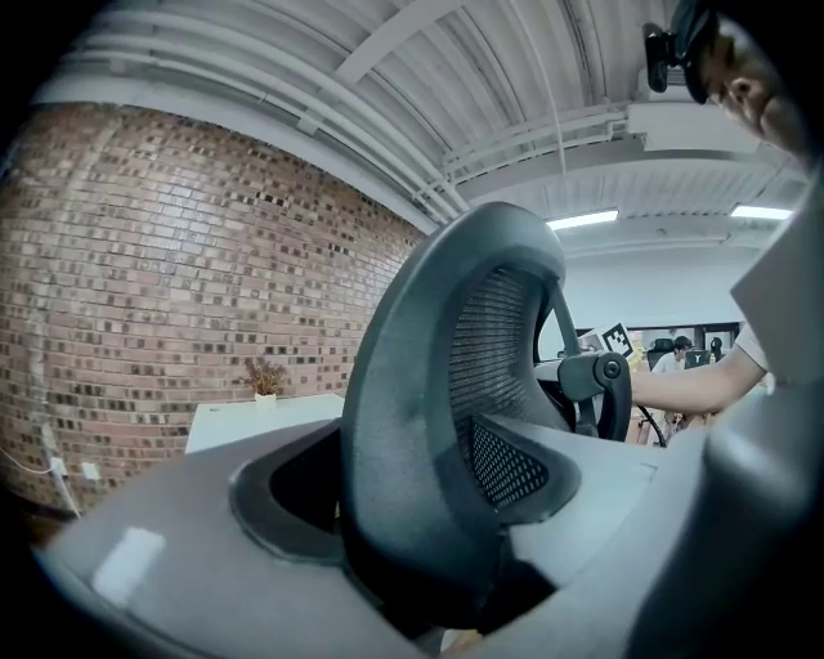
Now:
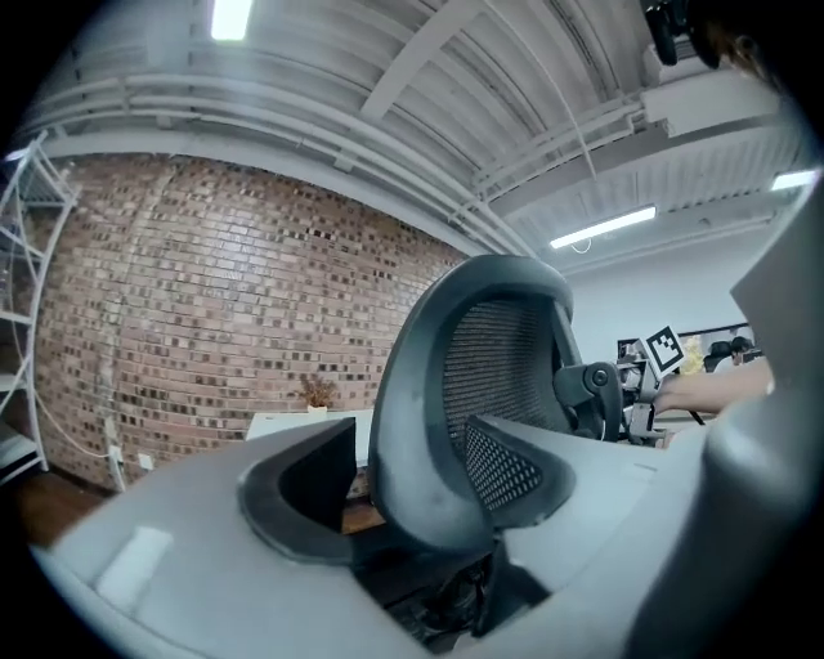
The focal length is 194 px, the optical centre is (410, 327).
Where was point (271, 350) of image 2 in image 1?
[211, 332]
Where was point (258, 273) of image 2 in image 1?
[198, 242]
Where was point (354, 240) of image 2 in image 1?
[309, 208]
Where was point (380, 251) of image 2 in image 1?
[337, 223]
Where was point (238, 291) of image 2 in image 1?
[176, 263]
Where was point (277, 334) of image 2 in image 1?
[218, 312]
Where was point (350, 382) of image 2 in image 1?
[301, 366]
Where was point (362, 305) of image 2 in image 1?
[314, 281]
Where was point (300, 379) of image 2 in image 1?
[245, 363]
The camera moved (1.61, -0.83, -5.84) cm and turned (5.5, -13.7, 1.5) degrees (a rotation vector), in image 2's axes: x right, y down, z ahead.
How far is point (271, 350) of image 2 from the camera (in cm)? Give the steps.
In image 1: (211, 332)
Lens distortion: too large to triangulate
Estimated depth: about 97.7 cm
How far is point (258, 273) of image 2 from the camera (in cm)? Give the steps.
In image 1: (198, 242)
Lens distortion: too large to triangulate
Estimated depth: about 96.3 cm
